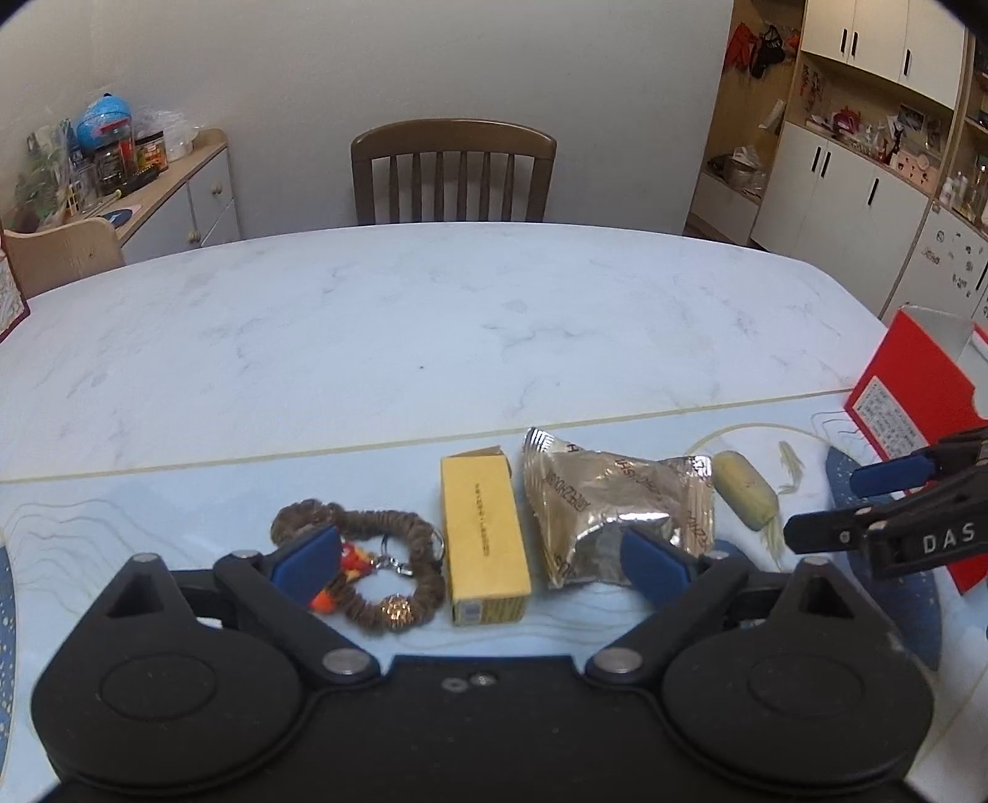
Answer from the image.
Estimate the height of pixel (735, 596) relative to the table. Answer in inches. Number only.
4.6

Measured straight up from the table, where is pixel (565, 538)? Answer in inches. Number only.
1.5

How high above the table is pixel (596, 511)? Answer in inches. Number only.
1.7

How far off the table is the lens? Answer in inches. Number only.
7.7

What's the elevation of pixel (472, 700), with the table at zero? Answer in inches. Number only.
5.2

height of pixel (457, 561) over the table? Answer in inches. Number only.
1.2

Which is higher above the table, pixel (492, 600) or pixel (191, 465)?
pixel (492, 600)

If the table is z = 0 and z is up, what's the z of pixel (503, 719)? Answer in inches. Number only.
5.3

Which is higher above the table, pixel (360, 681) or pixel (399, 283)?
pixel (360, 681)

